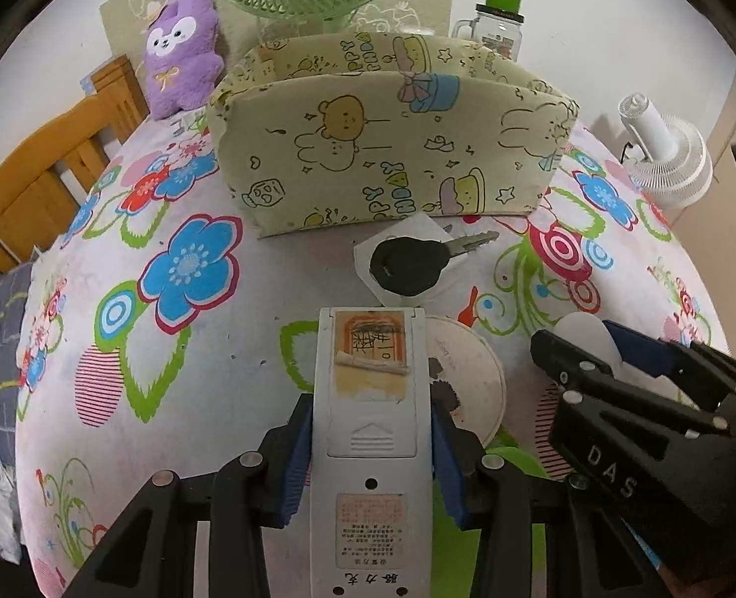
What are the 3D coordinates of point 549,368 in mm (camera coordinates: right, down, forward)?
(84, 31, 120)

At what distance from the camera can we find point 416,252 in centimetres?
14.1

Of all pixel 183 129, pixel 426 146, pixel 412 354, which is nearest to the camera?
pixel 412 354

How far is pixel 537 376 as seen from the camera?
0.457ft

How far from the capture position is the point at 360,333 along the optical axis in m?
0.12

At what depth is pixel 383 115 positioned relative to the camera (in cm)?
11.9

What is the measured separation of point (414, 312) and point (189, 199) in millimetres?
212

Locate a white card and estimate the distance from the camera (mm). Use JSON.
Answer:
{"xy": [365, 254], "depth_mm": 149}

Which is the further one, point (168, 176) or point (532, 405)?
point (168, 176)

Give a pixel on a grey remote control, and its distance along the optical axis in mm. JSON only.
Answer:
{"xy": [369, 453], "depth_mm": 94}

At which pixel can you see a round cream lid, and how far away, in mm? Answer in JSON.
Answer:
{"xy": [469, 373], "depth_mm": 132}

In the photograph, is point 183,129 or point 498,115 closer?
point 498,115

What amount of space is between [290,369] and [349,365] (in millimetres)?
46

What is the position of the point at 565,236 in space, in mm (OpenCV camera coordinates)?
(149, -50, 192)

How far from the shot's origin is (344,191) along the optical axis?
16.0 centimetres

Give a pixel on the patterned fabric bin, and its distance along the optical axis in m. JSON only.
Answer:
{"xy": [394, 140], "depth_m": 0.133}

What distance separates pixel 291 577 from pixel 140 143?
1.631 feet

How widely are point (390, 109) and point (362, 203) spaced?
0.06m

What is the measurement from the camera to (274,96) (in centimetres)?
10.2

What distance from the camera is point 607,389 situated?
0.08m

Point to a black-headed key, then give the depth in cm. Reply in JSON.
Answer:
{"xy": [409, 267], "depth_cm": 13.7}

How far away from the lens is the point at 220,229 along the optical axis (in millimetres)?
193
